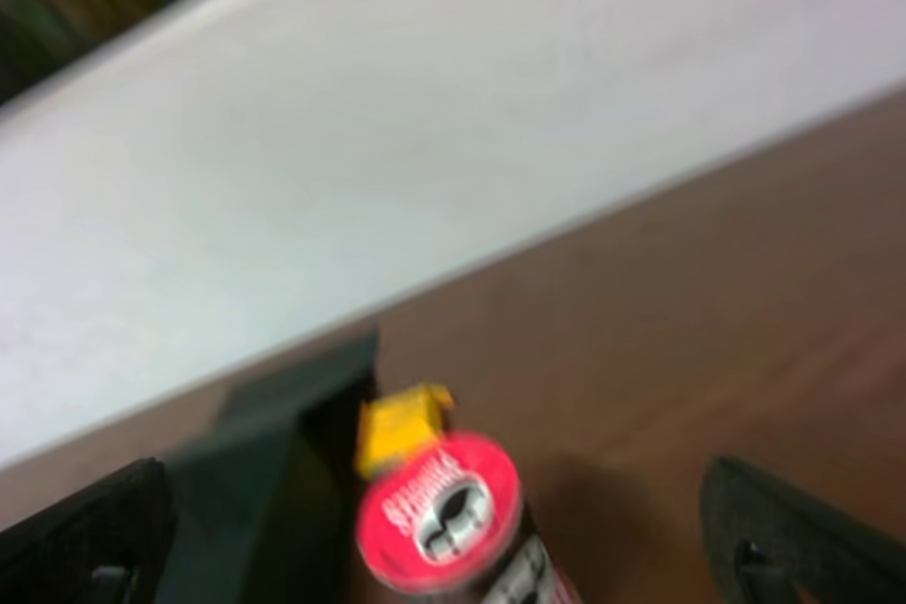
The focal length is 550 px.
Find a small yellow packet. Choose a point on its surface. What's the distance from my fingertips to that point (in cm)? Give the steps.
Where the fingertips would meet: at (426, 499), depth: about 9.5 cm
Small yellow packet: at (401, 421), depth: about 40.6 cm
Forward = object depth - fingertip depth = 40.6 - 9.5 = 31.1 cm
Right of the fingertips: about -1.9 cm
Down from the fingertips: about 5.6 cm
Straight-line distance = sqrt(forward^2 + right^2 + down^2) = sqrt(31.1^2 + (-1.9)^2 + 5.6^2) = 31.7 cm
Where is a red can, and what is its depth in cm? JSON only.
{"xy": [450, 542], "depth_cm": 20.2}
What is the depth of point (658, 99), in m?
0.572
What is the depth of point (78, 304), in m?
0.687
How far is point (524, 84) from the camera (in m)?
0.568
